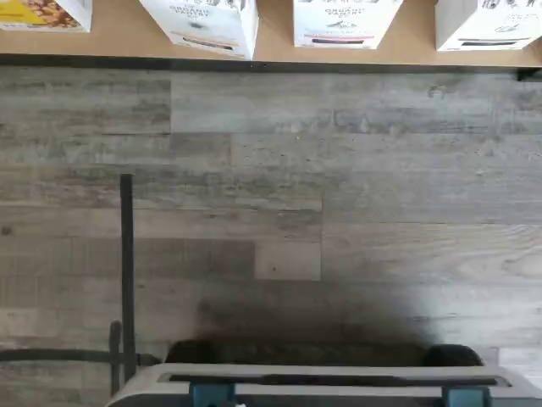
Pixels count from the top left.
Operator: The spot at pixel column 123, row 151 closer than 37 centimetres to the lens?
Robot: No.
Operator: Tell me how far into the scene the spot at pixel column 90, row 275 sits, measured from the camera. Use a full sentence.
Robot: The distance from the camera to the spot at pixel column 90, row 275 is 83.4 centimetres.
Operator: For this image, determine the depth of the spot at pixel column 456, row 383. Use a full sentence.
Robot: From where the picture was taken, the spot at pixel column 456, row 383 is about 53.9 centimetres away.
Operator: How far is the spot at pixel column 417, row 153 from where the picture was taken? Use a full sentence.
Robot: In camera coordinates, the spot at pixel column 417, row 153 has a depth of 81.6 centimetres.
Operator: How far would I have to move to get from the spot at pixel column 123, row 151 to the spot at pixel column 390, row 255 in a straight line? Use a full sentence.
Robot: The spot at pixel column 123, row 151 and the spot at pixel column 390, row 255 are 46.3 centimetres apart.
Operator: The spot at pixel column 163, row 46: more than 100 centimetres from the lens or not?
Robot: No.
